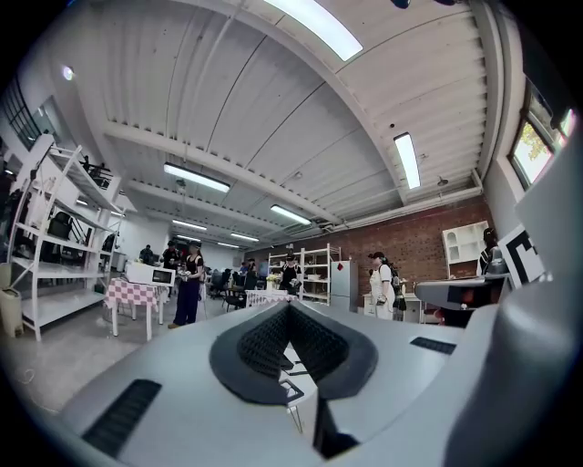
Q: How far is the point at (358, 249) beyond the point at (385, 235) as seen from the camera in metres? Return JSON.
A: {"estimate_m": 0.49}
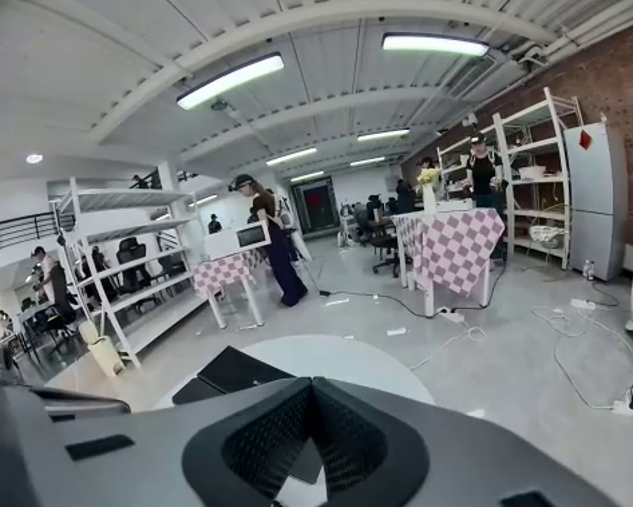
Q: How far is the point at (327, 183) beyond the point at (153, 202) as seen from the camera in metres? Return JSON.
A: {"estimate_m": 2.61}
